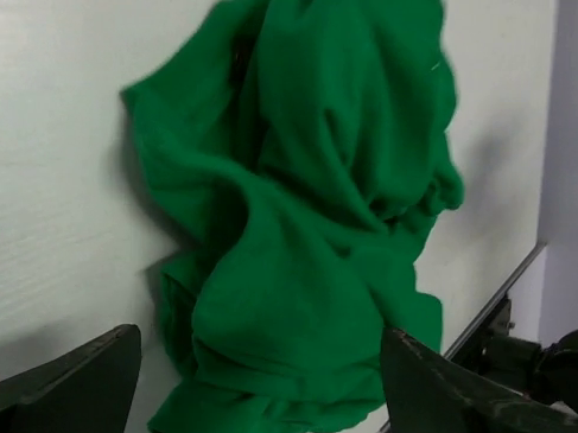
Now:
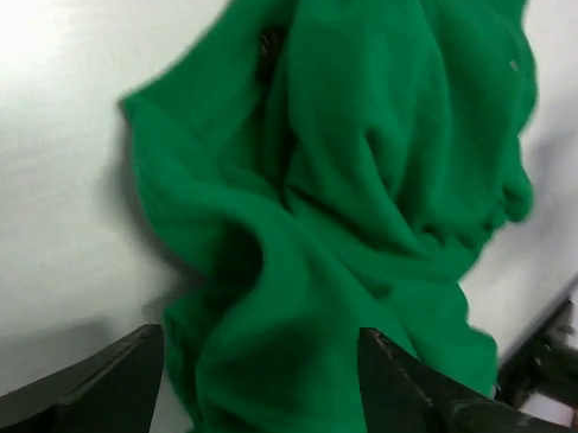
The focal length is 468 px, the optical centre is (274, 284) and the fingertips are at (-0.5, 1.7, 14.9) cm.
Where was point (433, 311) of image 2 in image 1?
[387, 269]
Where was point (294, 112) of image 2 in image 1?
[265, 102]
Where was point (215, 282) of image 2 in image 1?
[205, 245]
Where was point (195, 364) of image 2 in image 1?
[189, 318]
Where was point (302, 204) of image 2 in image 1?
[272, 180]
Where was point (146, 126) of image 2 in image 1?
[146, 108]
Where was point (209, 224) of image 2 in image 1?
[204, 186]
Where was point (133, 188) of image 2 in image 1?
[134, 161]
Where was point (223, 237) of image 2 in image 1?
[214, 199]
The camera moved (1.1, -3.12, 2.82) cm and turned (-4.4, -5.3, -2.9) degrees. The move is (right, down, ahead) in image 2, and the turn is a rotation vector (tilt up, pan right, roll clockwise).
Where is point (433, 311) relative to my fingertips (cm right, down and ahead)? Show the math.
Same point in image 1: (387, 269)
Lens distortion: small
Corrected for the turn = (387, 269) rotated by (4.4, 5.3, 2.9) degrees = (436, 239)
Shift in y = 239 - 311 = -72 px
Pixels from centre = 239 - 284 = -45 px
Depth = (focal length * move down - pixels from centre * move ahead) / shift = (468 * (-3.12) - (-45) * 2.82) / (-72) = (-1460.16 - (-126.9)) / (-72) = -1333.26 / (-72) = 18.5 cm
Right of the camera = (x - centre x) * depth / focal length = (433 - 274) * 18.5 / 468 = 6.3 cm
Down from the camera = (y - centre y) * depth / focal length = (311 - 284) * 18.5 / 468 = 1.1 cm
Offset = (right, down, depth) - fingertips = (6.3, 1.1, 18.5) - (-0.5, 1.7, 14.9) = (6.8, -0.6, 3.6) cm
If I closed now, would that point be between the fingertips? no
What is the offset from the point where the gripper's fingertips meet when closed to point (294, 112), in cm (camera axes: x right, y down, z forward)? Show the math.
Same point in image 1: (265, 102)
Lens distortion: small
Corrected for the turn = (265, 102) rotated by (4.4, 5.3, 2.9) degrees = (319, 59)
Shift in y = 59 - 112 = -53 px
Pixels from centre = 59 - 284 = -225 px
Depth = (focal length * move down - pixels from centre * move ahead) / shift = (468 * (-3.12) - (-225) * 2.82) / (-53) = (-1460.16 - (-634.5)) / (-53) = -825.66 / (-53) = 15.6 cm
Right of the camera = (x - centre x) * depth / focal length = (294 - 274) * 15.6 / 468 = 0.7 cm
Down from the camera = (y - centre y) * depth / focal length = (112 - 284) * 15.6 / 468 = -5.7 cm
Offset = (right, down, depth) - fingertips = (0.7, -5.7, 15.6) - (-0.5, 1.7, 14.9) = (1.2, -7.4, 0.7) cm
If I closed now, would that point be between the fingertips? no
